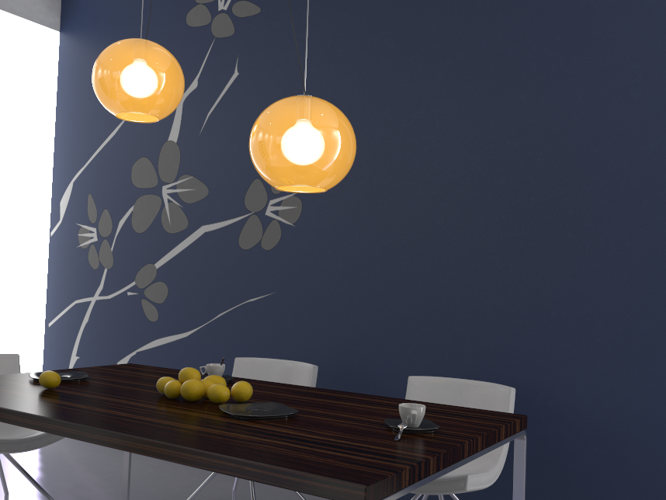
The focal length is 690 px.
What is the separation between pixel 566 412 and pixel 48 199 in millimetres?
4534

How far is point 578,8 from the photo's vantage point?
11.0 feet

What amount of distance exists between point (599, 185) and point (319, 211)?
5.21 ft

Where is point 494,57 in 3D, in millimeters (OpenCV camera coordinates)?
(834, -994, 3573)

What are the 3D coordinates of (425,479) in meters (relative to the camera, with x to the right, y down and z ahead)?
(0.23, 0.57, 1.70)

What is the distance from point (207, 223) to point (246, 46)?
1.18m

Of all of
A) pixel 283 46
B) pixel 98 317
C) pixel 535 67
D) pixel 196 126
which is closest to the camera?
pixel 535 67

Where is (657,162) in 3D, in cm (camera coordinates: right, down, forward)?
(146, -39, 312)

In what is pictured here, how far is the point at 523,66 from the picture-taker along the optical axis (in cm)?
348

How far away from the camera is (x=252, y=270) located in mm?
4351

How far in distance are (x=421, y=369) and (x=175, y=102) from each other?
1.89 m

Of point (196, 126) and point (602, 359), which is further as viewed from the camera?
point (196, 126)

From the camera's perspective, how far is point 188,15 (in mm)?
4816

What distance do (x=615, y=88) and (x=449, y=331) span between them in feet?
4.68

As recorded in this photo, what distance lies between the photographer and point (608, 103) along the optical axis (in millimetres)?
3249

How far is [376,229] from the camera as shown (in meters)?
3.88

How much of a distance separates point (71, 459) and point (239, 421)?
300cm

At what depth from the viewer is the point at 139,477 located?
4.19 metres

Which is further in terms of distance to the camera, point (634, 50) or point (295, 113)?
point (634, 50)

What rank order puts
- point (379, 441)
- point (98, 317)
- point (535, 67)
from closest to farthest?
point (379, 441), point (535, 67), point (98, 317)

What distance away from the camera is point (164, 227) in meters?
4.81

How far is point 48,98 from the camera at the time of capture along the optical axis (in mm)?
5854

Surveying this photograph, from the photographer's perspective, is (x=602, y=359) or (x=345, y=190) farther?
(x=345, y=190)
